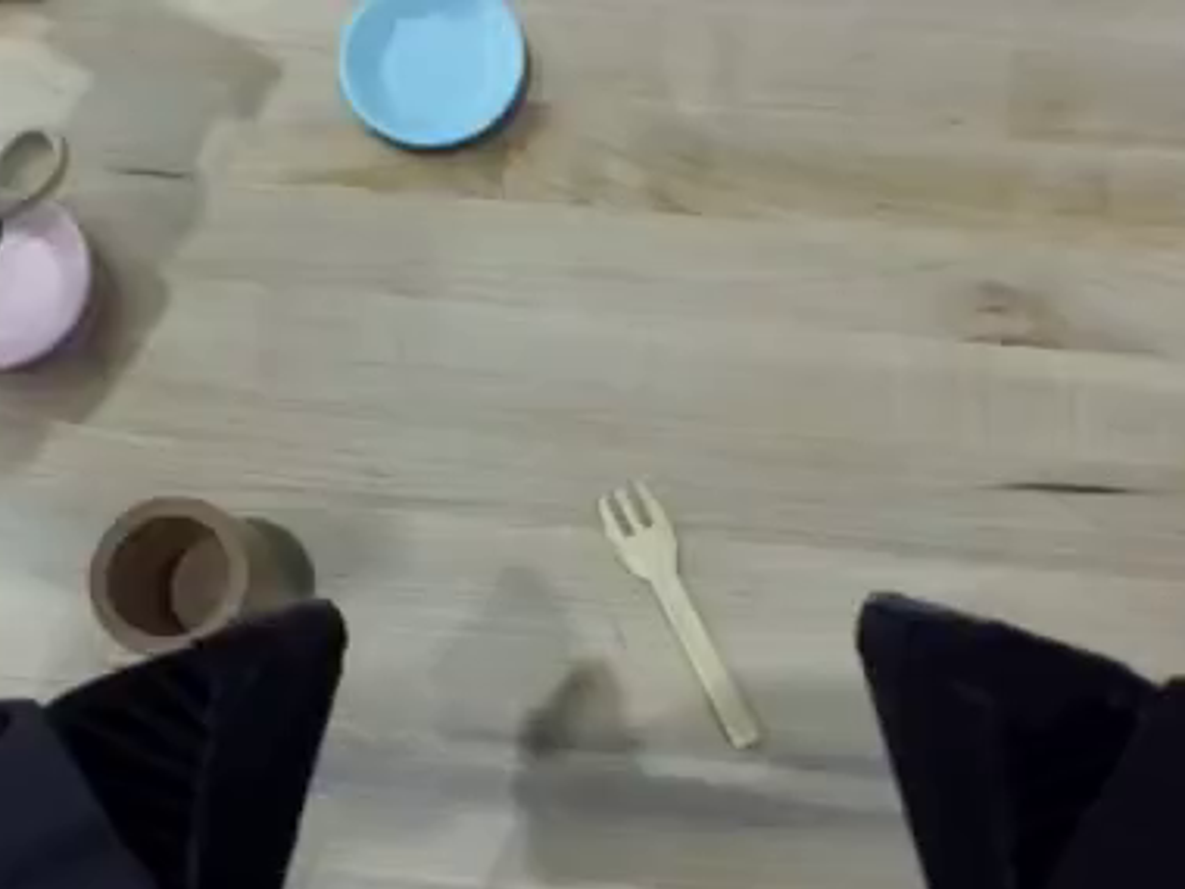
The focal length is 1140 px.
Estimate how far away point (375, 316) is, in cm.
47.6
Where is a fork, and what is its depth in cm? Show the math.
Pixel: (678, 609)
Edge pixels: (617, 491), (759, 741)
Apparent size = sqrt((759 - 617)^2 + (741 - 491)^2) = 288 px
Physical size ≈ 11.3 cm
Depth = focal length * physical size / apparent size = 1140 * 11.3 / 288 = 44.7 cm
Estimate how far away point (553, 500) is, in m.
0.46
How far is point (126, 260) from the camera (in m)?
0.48
